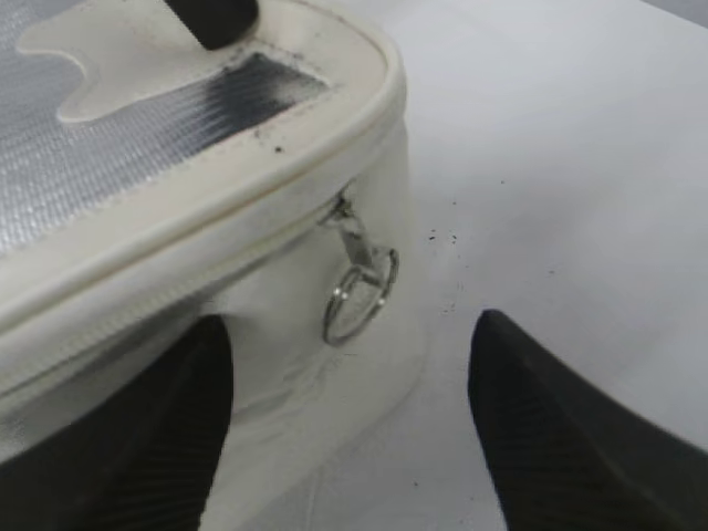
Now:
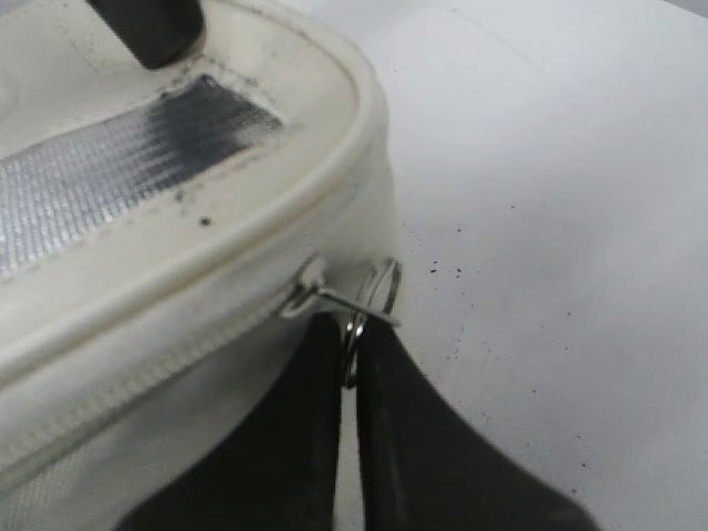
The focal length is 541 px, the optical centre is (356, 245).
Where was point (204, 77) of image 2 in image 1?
[256, 55]
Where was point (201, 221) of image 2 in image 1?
[276, 149]
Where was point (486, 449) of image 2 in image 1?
on the gripper
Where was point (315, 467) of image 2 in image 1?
on the gripper
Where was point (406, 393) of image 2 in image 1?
on the gripper
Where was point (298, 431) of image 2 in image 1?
on the gripper
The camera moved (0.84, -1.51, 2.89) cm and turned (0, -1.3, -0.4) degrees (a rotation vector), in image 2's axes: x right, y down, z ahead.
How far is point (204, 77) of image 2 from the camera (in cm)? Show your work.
Same point in image 1: (256, 55)
Lens distortion: small
With the camera's turn undone = (256, 55) rotated by (0, 1.3, 0.4) degrees = (270, 55)
Shift in x = 270 - 204 = 66 px
Pixels from centre = 270 - 356 = -86 px
Depth = (focal length · move right - pixels from centre · move ahead) / shift = (541 · 0.84 - (-86) · 2.89) / 66 = (454.44 - (-248.54)) / 66 = 702.98 / 66 = 10.7 cm
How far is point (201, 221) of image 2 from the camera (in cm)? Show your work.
Same point in image 1: (276, 149)
Lens distortion: small
With the camera's turn undone = (276, 149) rotated by (0, 1.3, 0.4) degrees = (289, 149)
Shift in x = 289 - 201 = 88 px
Pixels from centre = 289 - 356 = -67 px
Depth = (focal length · move right - pixels from centre · move ahead) / shift = (541 · 0.84 - (-67) · 2.89) / 88 = (454.44 - (-193.63)) / 88 = 648.07 / 88 = 7.4 cm
